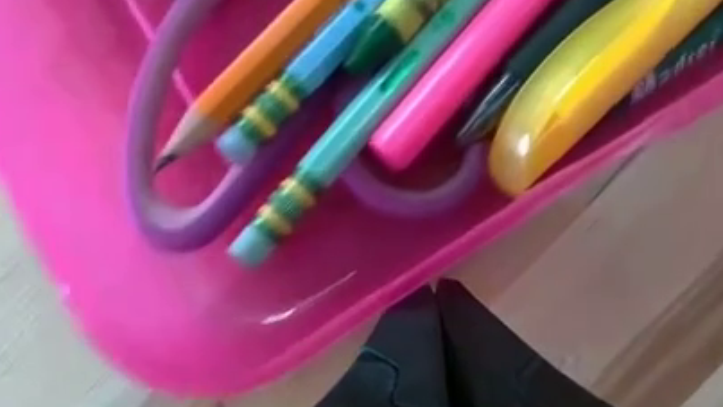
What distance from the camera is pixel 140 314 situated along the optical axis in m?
0.135

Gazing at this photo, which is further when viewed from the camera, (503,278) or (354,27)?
(503,278)

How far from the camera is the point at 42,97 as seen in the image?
0.140 m

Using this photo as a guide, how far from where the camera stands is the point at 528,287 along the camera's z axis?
0.129 meters

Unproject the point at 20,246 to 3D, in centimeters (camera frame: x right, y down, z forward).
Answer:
(-8.0, 1.0, 13.9)

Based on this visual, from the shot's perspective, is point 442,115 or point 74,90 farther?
point 74,90

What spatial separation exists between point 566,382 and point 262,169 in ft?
0.222

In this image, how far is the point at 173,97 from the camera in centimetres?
13.4

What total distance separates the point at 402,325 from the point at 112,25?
0.339 ft

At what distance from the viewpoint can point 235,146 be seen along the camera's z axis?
10.7cm

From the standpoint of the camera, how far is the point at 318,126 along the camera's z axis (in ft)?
0.372

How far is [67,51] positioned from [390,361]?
0.114 metres

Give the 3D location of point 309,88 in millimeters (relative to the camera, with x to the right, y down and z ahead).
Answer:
(-9, -21, 107)

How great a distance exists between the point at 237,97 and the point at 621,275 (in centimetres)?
9.1

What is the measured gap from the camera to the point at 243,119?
0.108 meters

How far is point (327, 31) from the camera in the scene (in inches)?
4.16

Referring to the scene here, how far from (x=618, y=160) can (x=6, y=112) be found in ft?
0.469

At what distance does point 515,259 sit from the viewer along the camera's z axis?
0.425 ft

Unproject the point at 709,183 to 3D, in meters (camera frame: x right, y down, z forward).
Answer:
(0.079, -0.004, 0.127)

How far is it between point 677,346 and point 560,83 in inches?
2.68
